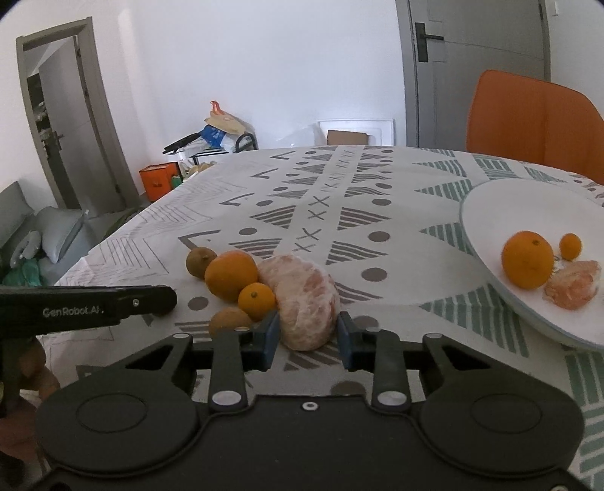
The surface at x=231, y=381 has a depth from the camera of 0.06 m.
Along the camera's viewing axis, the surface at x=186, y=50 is 1.53 m out.
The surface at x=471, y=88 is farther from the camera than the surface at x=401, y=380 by 1.10 m.
